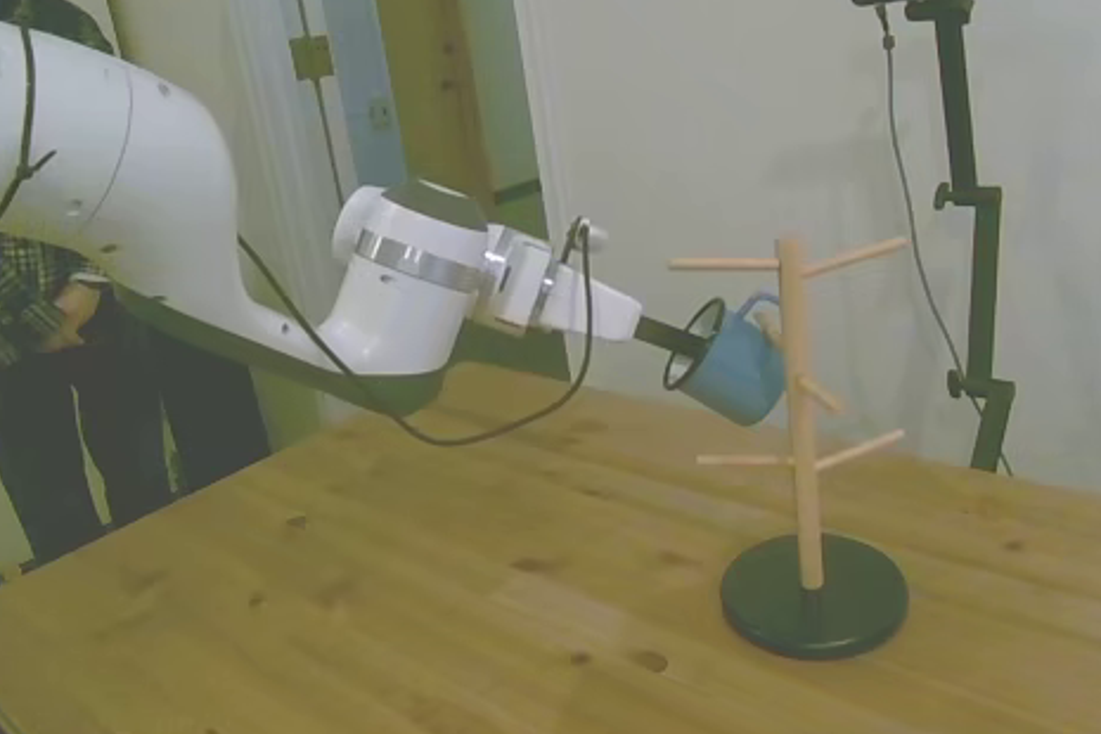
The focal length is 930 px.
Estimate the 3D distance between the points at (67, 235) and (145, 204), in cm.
4.4
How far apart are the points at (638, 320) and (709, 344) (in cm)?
7.0
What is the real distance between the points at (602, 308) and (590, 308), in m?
0.009
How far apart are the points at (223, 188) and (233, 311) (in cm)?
8.4
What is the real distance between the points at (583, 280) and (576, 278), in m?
0.006
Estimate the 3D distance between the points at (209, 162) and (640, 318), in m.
0.387
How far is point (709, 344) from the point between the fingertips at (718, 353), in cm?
1.7
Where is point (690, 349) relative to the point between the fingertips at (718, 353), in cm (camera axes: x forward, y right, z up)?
-1.4, -2.7, 0.6
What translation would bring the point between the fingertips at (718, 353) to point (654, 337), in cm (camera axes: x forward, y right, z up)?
-2.3, -5.8, 1.7
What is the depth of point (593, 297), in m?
0.721
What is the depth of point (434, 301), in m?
0.682
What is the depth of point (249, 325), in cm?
59.3
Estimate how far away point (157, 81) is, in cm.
52.2
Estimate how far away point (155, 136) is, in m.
0.501
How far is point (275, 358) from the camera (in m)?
0.615
